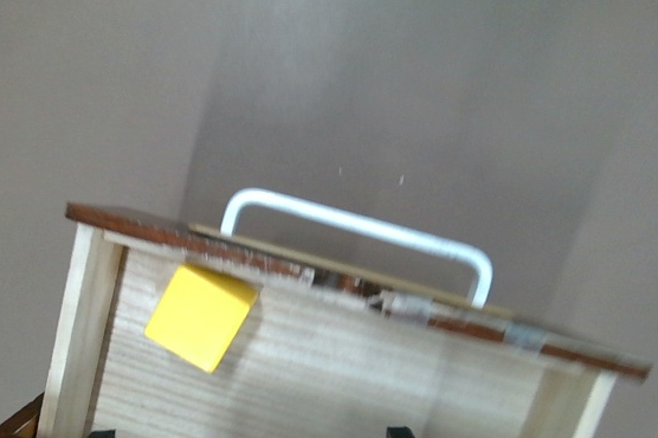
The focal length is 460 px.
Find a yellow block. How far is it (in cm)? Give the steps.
Location: (201, 310)
Edges: (176, 355), (222, 274)
Apparent size = √((222 - 176)² + (355 - 274)²) = 93 px
True size ≈ 5.5 cm
Distance from the camera = focal length · true size / apparent size = 460 · 5.5 / 93 = 27.2 cm
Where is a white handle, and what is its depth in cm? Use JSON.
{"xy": [427, 244], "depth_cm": 27.6}
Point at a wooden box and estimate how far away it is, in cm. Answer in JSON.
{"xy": [343, 352], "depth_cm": 31.7}
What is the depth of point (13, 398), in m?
0.468
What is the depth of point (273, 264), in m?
0.242
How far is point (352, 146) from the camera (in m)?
0.403
